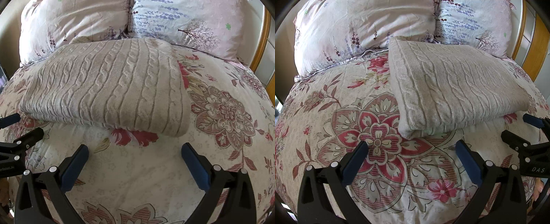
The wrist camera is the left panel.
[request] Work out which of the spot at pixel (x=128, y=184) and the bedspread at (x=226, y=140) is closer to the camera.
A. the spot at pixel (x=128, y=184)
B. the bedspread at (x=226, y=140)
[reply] A.
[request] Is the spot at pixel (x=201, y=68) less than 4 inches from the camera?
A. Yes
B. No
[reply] B.
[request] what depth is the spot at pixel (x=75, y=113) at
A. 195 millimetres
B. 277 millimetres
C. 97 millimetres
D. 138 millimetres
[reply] C.
